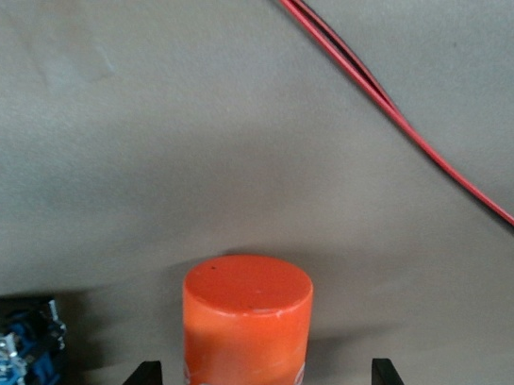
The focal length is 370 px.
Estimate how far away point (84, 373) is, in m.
0.17
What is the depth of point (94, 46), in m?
0.12
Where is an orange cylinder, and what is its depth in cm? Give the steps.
Position in the image: (247, 302)
Endpoints: (185, 353), (305, 353)
Size in the image = 305 - 185 = 120 px
Physical size ≈ 4.1 cm
Distance = focal length * physical size / size in the image = 370 * 4.1 / 120 = 12.6 cm
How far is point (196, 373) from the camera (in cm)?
12.2
